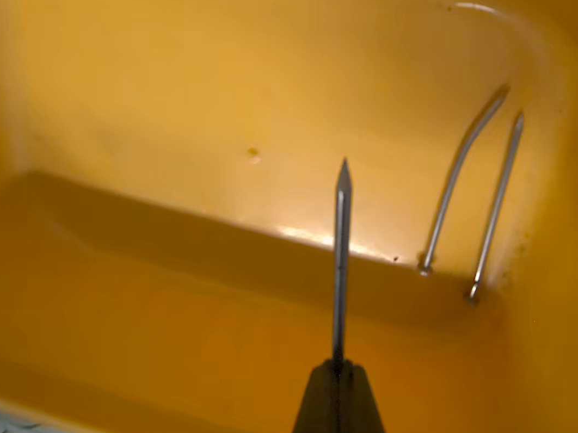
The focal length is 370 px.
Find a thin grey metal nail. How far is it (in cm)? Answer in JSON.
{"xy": [519, 123], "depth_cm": 12.8}
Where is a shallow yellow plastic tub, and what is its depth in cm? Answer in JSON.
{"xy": [127, 41], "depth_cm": 14.0}
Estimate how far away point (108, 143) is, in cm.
15.7
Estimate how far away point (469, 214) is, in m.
0.14
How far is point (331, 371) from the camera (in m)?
0.09
